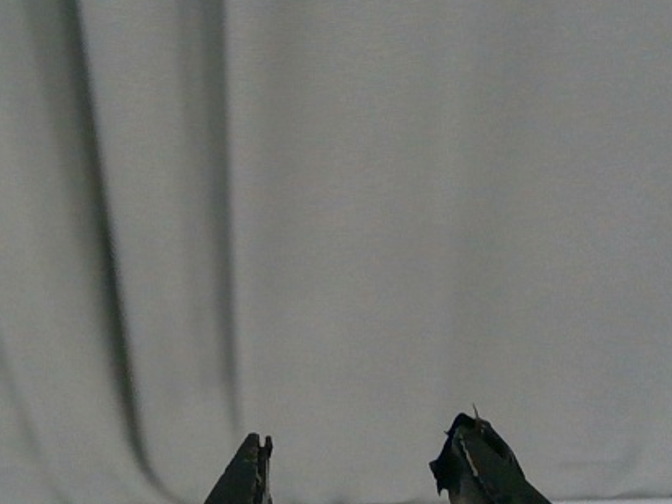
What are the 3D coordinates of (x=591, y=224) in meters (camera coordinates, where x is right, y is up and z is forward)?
(0.136, 0.014, 0.364)

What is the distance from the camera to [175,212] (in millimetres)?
351

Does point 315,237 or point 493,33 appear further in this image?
point 315,237

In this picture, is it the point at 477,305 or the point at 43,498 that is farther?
the point at 43,498

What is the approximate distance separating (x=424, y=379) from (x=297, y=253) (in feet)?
0.404

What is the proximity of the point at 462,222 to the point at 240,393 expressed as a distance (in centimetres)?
17.6

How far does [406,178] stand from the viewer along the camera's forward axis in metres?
0.348

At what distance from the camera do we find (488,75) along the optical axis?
0.324 metres

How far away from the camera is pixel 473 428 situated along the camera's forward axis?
4.04 inches

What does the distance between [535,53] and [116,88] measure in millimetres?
201

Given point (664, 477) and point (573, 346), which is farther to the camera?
point (664, 477)

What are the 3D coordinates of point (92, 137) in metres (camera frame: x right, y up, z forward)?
(-0.130, 0.061, 0.341)

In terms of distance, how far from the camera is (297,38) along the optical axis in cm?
30.8

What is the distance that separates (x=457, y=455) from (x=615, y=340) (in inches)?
13.60

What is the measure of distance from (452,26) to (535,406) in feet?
0.816

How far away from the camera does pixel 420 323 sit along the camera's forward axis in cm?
39.3

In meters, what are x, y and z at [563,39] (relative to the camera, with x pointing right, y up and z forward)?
(0.104, 0.097, 0.316)

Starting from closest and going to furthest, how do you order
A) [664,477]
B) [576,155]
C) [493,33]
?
[493,33], [576,155], [664,477]

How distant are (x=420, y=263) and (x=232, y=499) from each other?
302 mm

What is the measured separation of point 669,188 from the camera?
35.4 cm

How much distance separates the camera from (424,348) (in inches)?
15.82

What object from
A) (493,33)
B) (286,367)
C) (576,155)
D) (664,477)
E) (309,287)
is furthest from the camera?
(664,477)

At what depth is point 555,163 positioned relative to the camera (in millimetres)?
347
